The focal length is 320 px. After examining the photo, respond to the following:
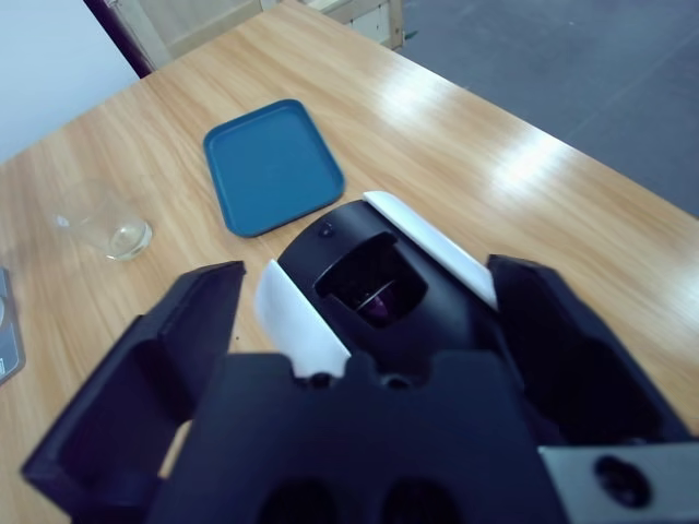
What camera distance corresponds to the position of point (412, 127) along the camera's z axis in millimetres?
478

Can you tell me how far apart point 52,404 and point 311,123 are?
1.615ft

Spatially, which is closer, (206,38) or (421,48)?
(206,38)

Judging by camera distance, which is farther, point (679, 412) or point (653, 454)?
point (679, 412)

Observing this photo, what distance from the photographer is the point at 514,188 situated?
403mm

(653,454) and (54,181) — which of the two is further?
(54,181)

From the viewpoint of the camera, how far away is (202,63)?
0.646m

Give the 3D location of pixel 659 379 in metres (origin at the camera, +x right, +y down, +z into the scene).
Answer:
(0.271, 0.092, 0.286)

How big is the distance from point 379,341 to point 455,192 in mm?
347

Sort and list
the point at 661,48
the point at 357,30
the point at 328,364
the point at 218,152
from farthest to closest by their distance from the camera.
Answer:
the point at 661,48, the point at 357,30, the point at 218,152, the point at 328,364

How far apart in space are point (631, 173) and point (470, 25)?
1.350m

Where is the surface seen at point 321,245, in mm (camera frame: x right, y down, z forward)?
(-16, -14, 135)

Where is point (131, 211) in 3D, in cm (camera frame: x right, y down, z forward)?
(-30.4, -8.9, 43.2)

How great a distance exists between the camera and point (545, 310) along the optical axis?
8.4 cm

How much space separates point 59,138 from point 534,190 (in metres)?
0.833

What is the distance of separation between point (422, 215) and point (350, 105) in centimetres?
24.9

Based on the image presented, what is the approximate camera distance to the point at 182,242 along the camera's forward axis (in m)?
0.442

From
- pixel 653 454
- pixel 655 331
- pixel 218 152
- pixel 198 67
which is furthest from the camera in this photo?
pixel 198 67

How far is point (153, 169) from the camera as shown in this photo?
52.0cm

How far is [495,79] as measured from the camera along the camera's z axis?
66.61 inches

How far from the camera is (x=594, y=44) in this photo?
1713 mm

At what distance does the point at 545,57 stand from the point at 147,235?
213.3cm

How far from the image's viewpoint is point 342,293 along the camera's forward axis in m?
0.129
